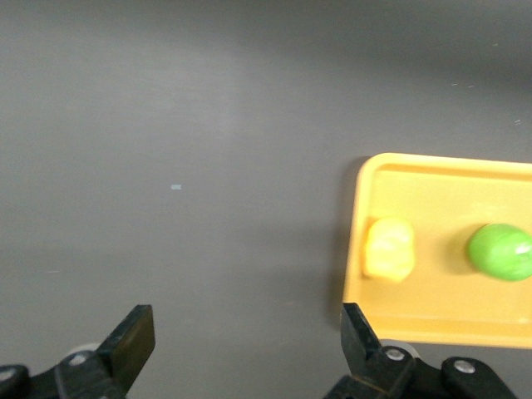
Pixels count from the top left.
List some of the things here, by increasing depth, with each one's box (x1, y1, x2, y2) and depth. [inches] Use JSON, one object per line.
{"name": "green lime", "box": [467, 224, 532, 281], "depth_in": 16.3}
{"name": "yellow plastic tray", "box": [343, 154, 532, 348], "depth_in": 18.8}

